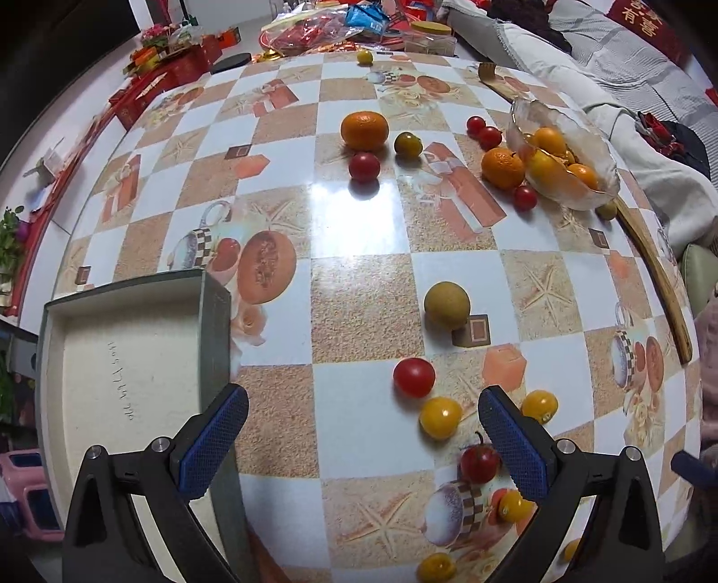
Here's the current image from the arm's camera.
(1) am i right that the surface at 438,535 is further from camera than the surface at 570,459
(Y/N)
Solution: Y
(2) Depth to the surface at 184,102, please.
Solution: 10.2 inches
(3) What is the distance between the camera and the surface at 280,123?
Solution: 8.8 inches
